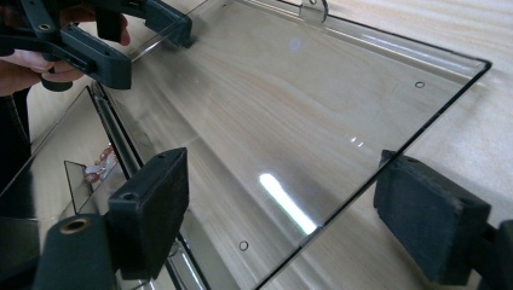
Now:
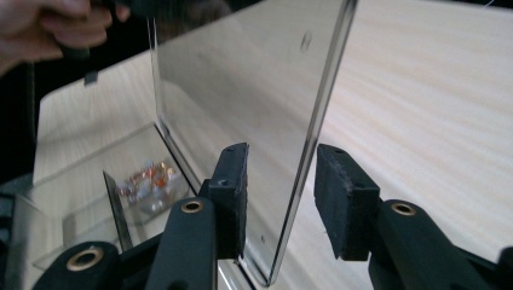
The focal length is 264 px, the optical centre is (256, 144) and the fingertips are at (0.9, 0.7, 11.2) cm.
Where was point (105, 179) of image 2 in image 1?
[67, 171]
